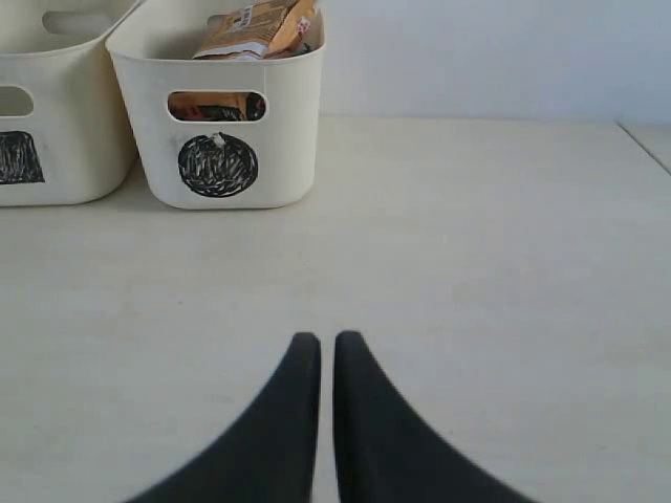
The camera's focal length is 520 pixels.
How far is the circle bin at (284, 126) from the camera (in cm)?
42.6
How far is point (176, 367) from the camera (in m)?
0.336
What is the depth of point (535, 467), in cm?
28.6
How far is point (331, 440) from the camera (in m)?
0.110
